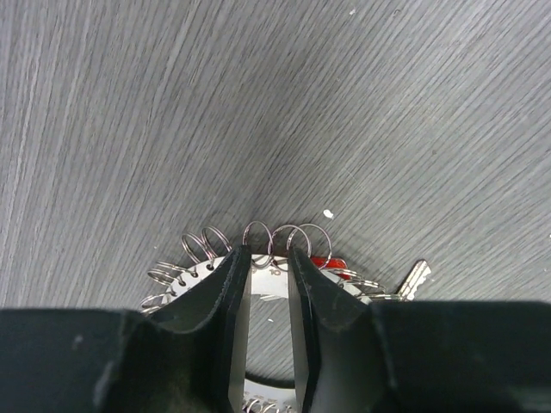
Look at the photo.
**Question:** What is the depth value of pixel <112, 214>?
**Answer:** 17.9 centimetres.

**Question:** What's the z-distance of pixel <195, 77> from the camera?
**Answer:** 13.6 centimetres.

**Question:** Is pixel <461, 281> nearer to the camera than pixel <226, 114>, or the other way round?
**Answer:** Pixel <226, 114>.

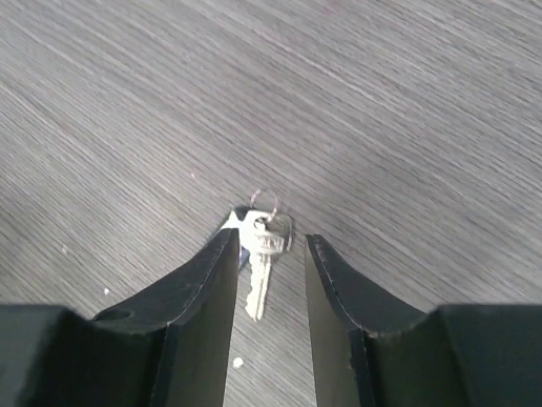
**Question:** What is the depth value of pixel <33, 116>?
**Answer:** 23.8 centimetres.

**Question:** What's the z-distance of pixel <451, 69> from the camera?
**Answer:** 18.8 centimetres.

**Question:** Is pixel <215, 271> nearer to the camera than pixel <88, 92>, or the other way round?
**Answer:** Pixel <215, 271>.

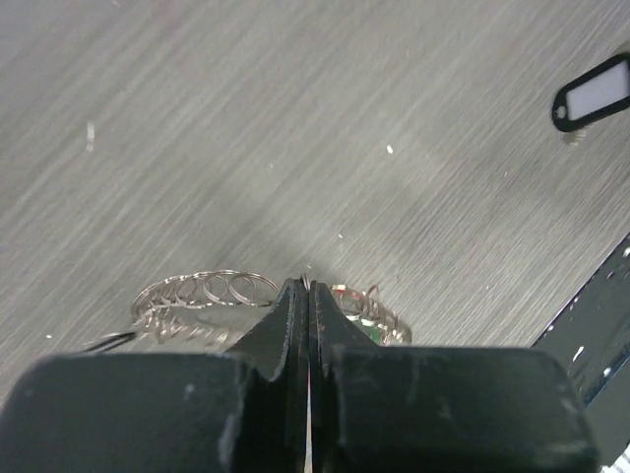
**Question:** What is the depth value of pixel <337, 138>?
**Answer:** 30.9 centimetres.

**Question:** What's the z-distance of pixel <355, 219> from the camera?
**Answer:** 30.6 centimetres.

